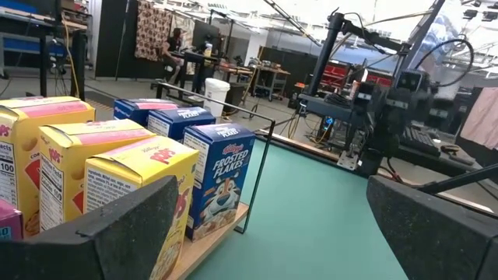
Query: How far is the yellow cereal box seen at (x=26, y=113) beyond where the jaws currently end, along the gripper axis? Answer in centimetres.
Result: 8.9 cm
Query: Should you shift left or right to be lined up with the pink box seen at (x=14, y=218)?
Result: Left
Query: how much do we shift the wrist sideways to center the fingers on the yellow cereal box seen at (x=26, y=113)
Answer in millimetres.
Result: 182 mm left
